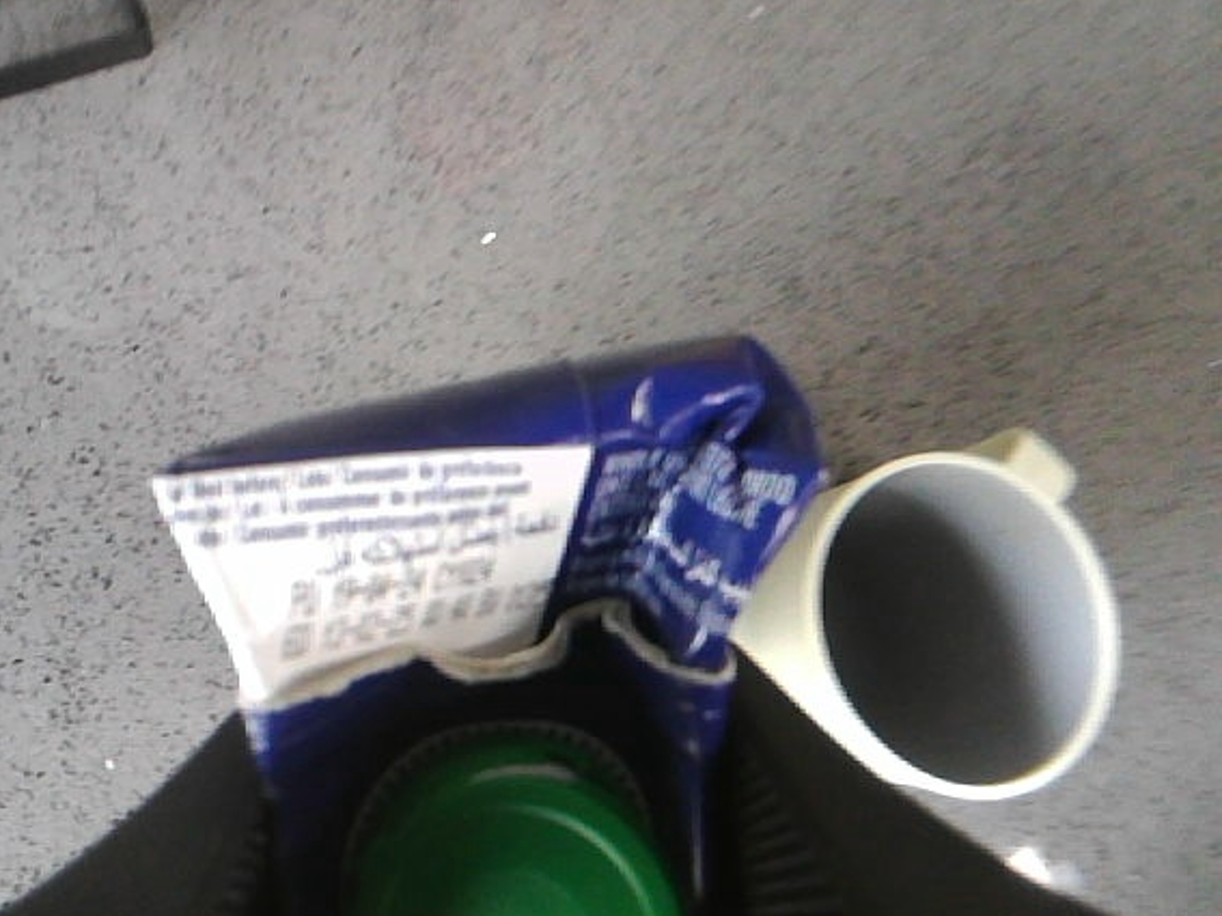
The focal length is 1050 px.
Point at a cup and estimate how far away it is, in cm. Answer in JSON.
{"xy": [998, 587], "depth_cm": 29.1}
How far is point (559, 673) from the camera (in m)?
0.10
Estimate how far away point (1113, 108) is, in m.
0.43
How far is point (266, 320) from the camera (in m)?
0.34
